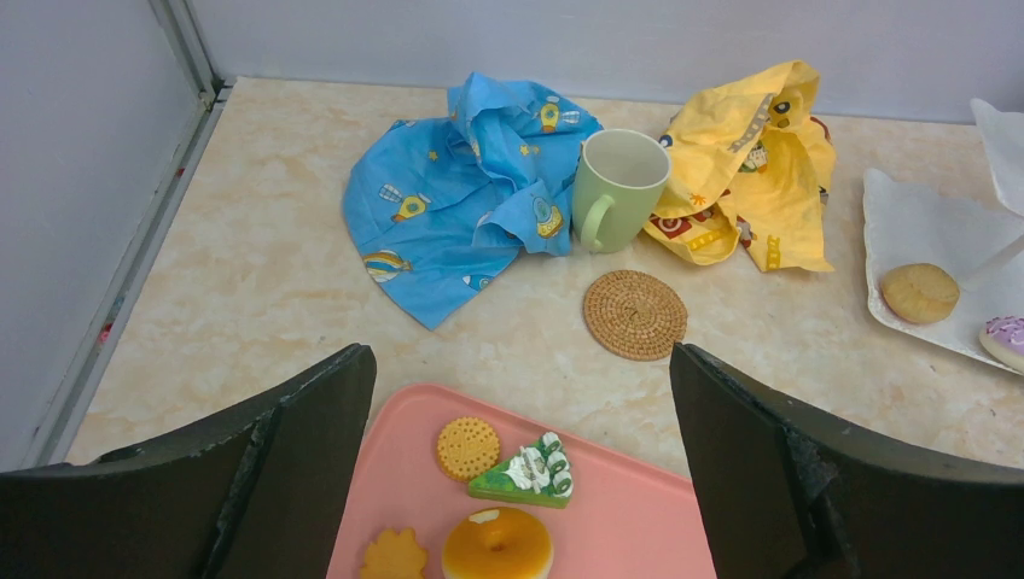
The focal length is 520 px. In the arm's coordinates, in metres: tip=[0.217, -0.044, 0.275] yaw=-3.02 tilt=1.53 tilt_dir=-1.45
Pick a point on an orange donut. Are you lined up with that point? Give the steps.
Orange donut: at (499, 548)
Where the gripper would land if lowered vertically: (483, 537)
Offset right in the picture ≈ 0.010 m
Offset up in the picture ≈ -0.006 m
Picture right, in the arm's axes = (cos(yaw), sin(yaw)) = (cos(-3.02), sin(-3.02)) = (-0.993, -0.121)
Picture up, in the arm's axes = (-sin(yaw), cos(yaw)) = (0.121, -0.993)
Move = offset right × picture right + offset up × picture up = 0.010 × (-0.993, -0.121) + (-0.006) × (0.121, -0.993) = (-0.011, 0.005) m
Target = tip + move = (0.217, -0.044) + (-0.011, 0.005) = (0.206, -0.039) m
Length of the move = √((-0.011)² + 0.005²) = 0.012 m
Lined up (within 0.02 m)? 0.012 < 0.02, so yes
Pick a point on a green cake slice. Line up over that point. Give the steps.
Green cake slice: at (531, 479)
Where the gripper would land if lowered vertically: (483, 537)
Offset right in the picture ≈ 0.031 m
Offset up in the picture ≈ 0.037 m
Picture right, in the arm's axes = (cos(yaw), sin(yaw)) = (cos(-3.02), sin(-3.02)) = (-0.993, -0.121)
Picture up, in the arm's axes = (-sin(yaw), cos(yaw)) = (0.121, -0.993)
Move = offset right × picture right + offset up × picture up = 0.031 × (-0.993, -0.121) + 0.037 × (0.121, -0.993) = (-0.026, -0.040) m
Target = tip + move = (0.217, -0.044) + (-0.026, -0.040) = (0.191, -0.084) m
Length of the move = √((-0.026)² + (-0.040)²) = 0.048 m
Lined up already (within 0.02 m)? 0.048 ≥ 0.02, so no
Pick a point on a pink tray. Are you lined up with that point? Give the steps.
Pink tray: at (627, 530)
Where the gripper would land if lowered vertically: (483, 537)
Offset right in the picture ≈ 0.105 m
Offset up in the picture ≈ 0.016 m
Picture right, in the arm's axes = (cos(yaw), sin(yaw)) = (cos(-3.02), sin(-3.02)) = (-0.993, -0.121)
Picture up, in the arm's axes = (-sin(yaw), cos(yaw)) = (0.121, -0.993)
Move = offset right × picture right + offset up × picture up = 0.105 × (-0.993, -0.121) + 0.016 × (0.121, -0.993) = (-0.102, -0.029) m
Target = tip + move = (0.217, -0.044) + (-0.102, -0.029) = (0.115, -0.073) m
Length of the move = √((-0.102)² + (-0.029)²) = 0.106 m
Lined up (within 0.02 m)? 0.106 ≥ 0.02, so no
